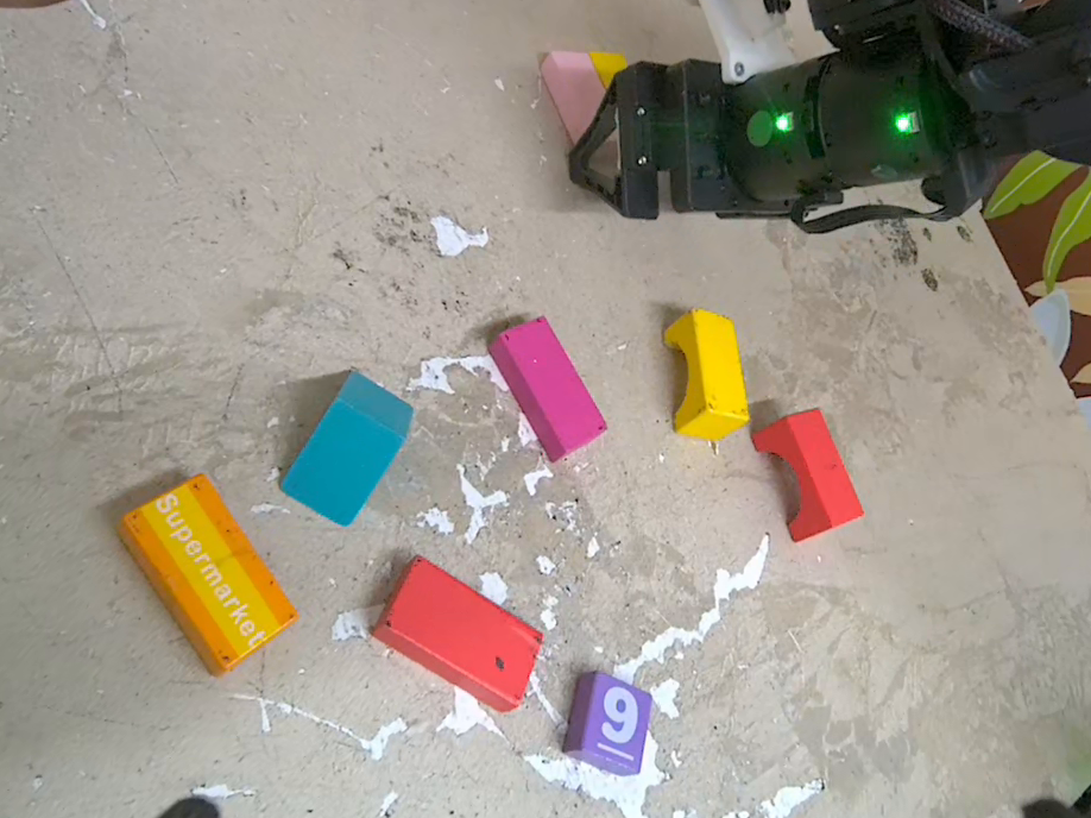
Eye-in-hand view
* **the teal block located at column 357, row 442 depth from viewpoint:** 30.2 centimetres
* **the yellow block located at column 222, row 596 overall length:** 5.7 centimetres
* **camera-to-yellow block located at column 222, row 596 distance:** 26.2 centimetres
